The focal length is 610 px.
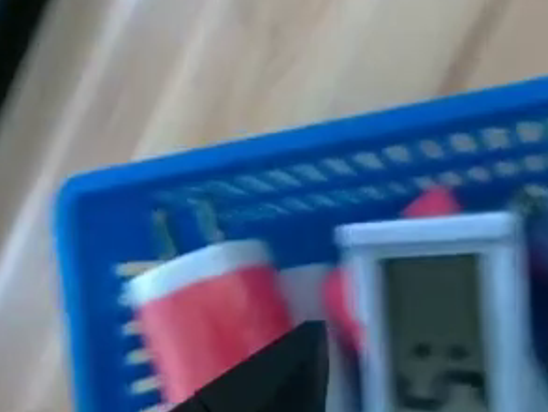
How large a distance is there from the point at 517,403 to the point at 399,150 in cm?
5.6

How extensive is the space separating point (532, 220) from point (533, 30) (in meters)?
0.056

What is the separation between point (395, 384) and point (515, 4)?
109 mm

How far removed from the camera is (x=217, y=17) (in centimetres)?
20.1

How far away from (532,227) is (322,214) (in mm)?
57

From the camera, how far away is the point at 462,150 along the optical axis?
0.125 meters

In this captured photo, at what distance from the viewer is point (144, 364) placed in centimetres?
15.4

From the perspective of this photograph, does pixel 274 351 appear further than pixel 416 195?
No

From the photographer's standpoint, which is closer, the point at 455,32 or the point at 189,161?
the point at 189,161

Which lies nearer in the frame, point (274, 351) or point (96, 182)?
point (274, 351)

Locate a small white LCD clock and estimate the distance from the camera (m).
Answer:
(434, 360), 0.116 m

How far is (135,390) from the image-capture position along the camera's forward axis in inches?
5.94

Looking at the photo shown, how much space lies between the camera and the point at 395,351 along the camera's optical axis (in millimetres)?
120

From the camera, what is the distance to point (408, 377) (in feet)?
0.388

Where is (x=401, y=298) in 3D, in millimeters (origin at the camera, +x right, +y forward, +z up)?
(26, 119, -19)

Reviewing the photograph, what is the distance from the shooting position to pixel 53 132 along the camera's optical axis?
0.225 meters

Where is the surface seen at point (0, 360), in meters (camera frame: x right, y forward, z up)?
(-0.092, 0.230, -0.054)

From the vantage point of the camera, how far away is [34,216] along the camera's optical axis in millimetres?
227
